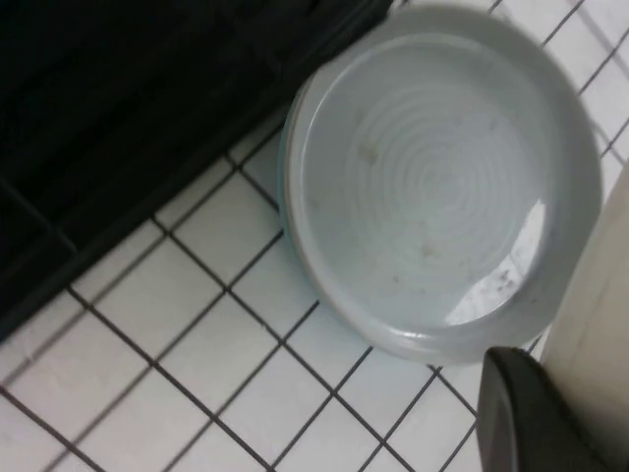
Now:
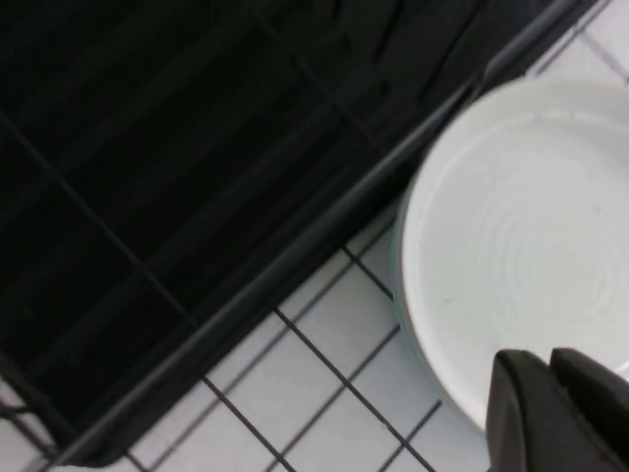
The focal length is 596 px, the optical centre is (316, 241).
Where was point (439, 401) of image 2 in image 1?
[318, 301]
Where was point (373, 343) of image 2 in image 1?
[255, 248]
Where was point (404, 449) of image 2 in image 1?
[281, 348]
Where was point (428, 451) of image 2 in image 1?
[305, 348]
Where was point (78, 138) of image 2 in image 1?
out of view
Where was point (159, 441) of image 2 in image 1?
[17, 355]
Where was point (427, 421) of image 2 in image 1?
[303, 323]
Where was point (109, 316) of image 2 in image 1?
out of view
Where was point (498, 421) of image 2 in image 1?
on the gripper
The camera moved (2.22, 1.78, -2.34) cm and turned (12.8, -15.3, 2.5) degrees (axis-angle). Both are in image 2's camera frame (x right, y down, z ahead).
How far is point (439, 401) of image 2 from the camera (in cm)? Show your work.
Match in image 1: (318, 301)
Lens distortion: small
Without the rotation = (318, 301) rotated by (-12.8, 15.3, -2.5) degrees = (492, 443)
Parallax in x = 492 - 439 = 53 px
Pixels from centre = 492 - 316 = 176 px
Depth = (focal length * move right - pixels from centre * move ahead) / parallax = (596 * 2.22 - 176 * (-2.34)) / 53 = (1323.12 - (-411.84)) / 53 = 1734.96 / 53 = 32.7 cm
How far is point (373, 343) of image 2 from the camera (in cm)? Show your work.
Match in image 1: (255, 248)
Lens distortion: small
Without the rotation = (255, 248) rotated by (-12.8, 15.3, -2.5) degrees = (420, 384)
Parallax in x = 420 - 373 = 47 px
Pixels from centre = 420 - 316 = 104 px
Depth = (focal length * move right - pixels from centre * move ahead) / parallax = (596 * 2.22 - 104 * (-2.34)) / 47 = (1323.12 - (-243.36)) / 47 = 1566.48 / 47 = 33.3 cm
